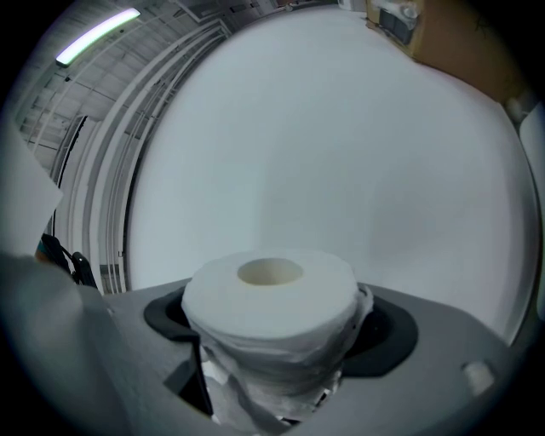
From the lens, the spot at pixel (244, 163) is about 31.8 centimetres away.
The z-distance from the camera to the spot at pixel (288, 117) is 28.5 centimetres.
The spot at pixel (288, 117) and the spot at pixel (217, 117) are 33.1 centimetres apart.
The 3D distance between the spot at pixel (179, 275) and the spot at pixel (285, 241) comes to 42.4 centimetres.
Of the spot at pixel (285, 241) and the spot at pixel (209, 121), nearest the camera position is the spot at pixel (285, 241).
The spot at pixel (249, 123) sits 33.8 centimetres from the camera.
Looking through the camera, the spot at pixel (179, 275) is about 38.4 centimetres away.
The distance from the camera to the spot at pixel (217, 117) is 42.1 centimetres.
